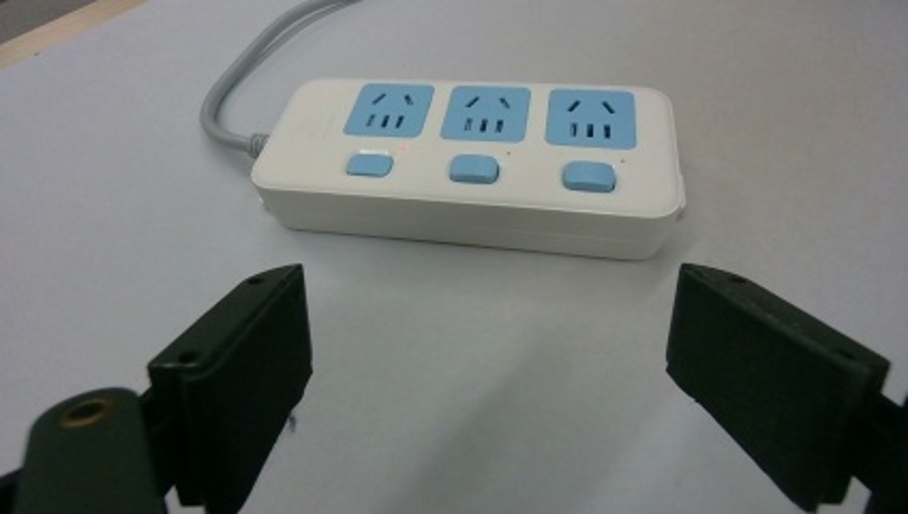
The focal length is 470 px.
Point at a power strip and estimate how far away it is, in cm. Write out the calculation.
Pixel: (521, 165)
Edges: (263, 155), (680, 175)
Apparent size = sqrt((680 - 263)**2 + (175 - 155)**2) = 417 px
True size ~ 16.6 cm
Distance from the camera = focal length * true size / apparent size = 470 * 16.6 / 417 = 18.7 cm
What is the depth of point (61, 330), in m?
0.189
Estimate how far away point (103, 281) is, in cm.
20.1
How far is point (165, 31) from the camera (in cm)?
31.9
